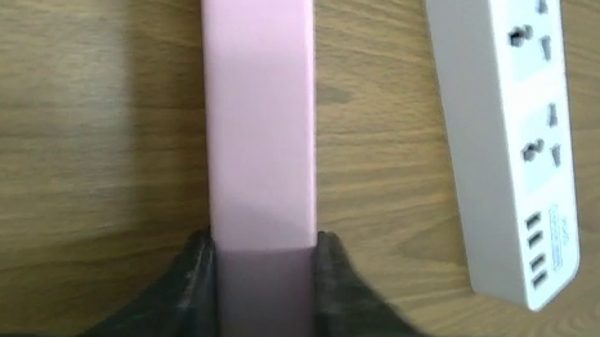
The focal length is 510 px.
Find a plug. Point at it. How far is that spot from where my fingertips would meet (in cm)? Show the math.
Where the fingertips would meet: pixel (270, 241), depth ≈ 14.9 cm
Plug: pixel (495, 10), depth ≈ 18.8 cm
Ahead = object depth - fingertip depth = 18.8 - 14.9 = 3.9 cm
Right of the fingertips ≈ 8.3 cm
Down from the fingertips ≈ -8.2 cm
Total distance = √(ahead² + right² + down²) = √(3.9² + 8.3² + (-8.2)²) = 12.3 cm
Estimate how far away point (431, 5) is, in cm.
20.5
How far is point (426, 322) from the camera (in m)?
0.237
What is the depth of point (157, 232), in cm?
15.5
